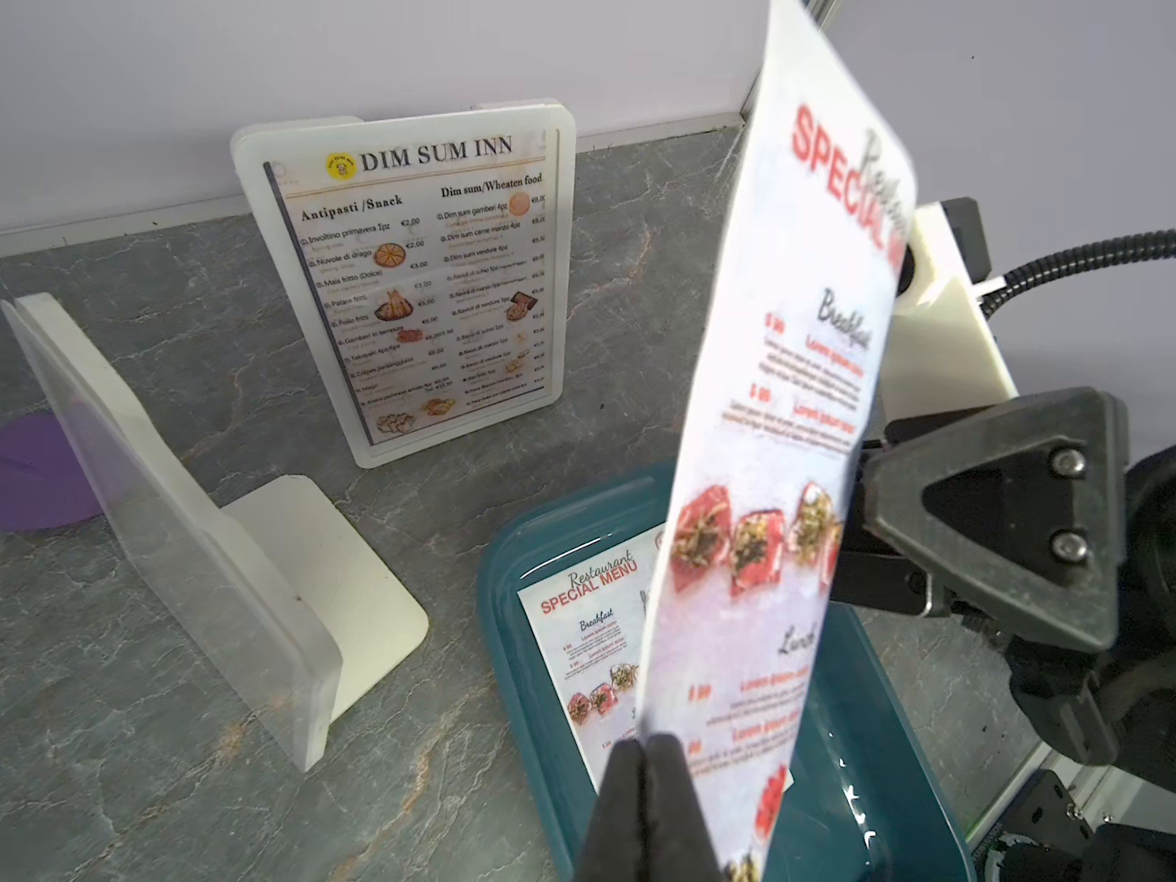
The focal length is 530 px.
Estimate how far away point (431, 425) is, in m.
0.406
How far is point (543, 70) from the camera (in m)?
0.533
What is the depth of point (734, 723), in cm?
11.6
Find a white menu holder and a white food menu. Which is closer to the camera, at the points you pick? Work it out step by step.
White menu holder: at (291, 604), depth ≈ 17.7 cm
White food menu: at (413, 215), depth ≈ 28.8 cm
Compare the depths: 17.7 < 28.8
Closer to the camera: white menu holder
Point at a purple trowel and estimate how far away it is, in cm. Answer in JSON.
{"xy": [22, 486], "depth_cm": 32.9}
